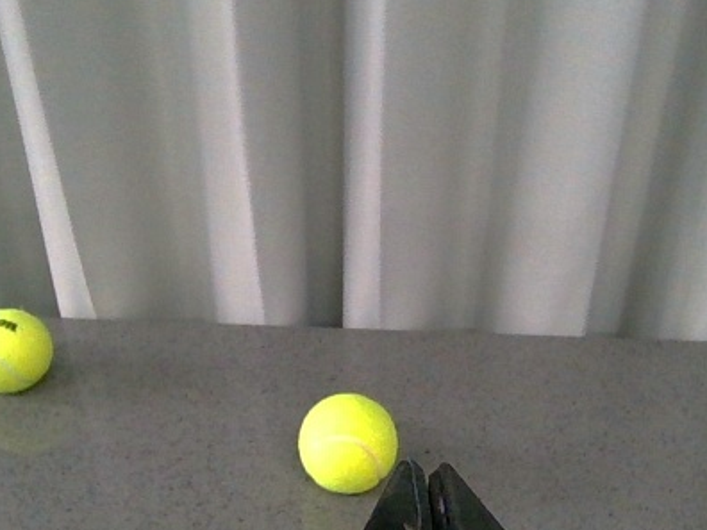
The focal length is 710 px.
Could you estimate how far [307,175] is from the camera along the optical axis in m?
0.658

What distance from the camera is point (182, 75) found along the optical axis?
2.040 ft

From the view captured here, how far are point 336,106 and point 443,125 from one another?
9.4 cm

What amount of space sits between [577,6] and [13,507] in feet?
1.815

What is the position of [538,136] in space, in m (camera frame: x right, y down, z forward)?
(0.157, -0.109, 0.615)

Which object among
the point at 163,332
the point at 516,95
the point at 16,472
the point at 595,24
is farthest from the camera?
the point at 163,332

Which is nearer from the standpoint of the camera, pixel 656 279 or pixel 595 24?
pixel 595 24

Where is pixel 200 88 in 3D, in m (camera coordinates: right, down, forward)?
(-0.129, -0.148, 0.613)

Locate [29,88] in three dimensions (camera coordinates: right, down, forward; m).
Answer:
(-0.268, -0.146, 0.597)

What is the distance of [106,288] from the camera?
70.4 centimetres

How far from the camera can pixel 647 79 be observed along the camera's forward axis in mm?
602

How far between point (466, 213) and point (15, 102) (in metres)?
0.408

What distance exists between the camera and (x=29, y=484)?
499 mm

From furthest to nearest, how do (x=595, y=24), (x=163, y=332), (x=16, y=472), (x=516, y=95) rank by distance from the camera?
(x=163, y=332) → (x=516, y=95) → (x=595, y=24) → (x=16, y=472)

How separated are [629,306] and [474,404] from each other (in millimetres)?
237

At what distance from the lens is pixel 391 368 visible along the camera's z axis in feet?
2.088

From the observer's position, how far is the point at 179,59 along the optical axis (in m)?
0.616

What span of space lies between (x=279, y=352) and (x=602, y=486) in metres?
0.307

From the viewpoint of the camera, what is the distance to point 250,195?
63.1 cm

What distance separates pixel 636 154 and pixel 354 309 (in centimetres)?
29.2

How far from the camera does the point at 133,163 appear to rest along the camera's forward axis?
0.664m

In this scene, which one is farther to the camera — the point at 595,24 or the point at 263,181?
the point at 263,181

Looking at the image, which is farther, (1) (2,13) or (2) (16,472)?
(1) (2,13)
